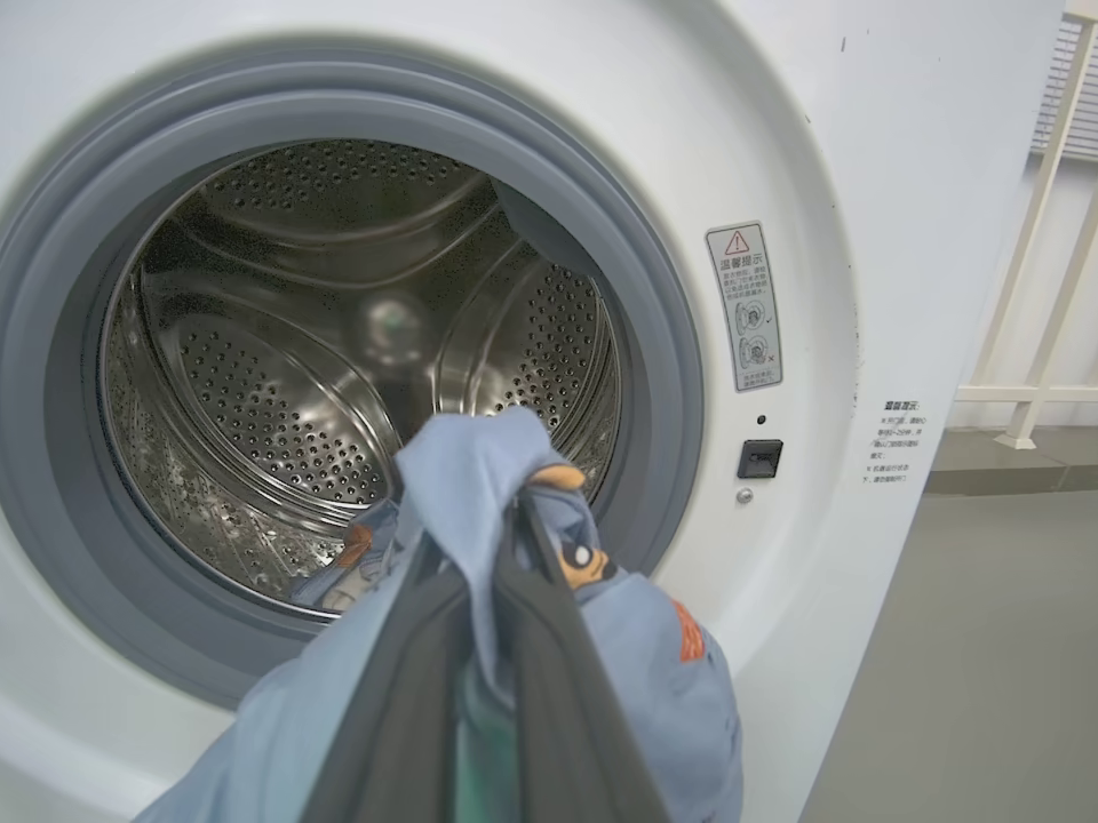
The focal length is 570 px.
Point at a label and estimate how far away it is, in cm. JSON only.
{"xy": [737, 244], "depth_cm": 26.6}
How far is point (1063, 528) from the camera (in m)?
1.106
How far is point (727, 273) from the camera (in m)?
0.271
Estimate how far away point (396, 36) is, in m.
0.212
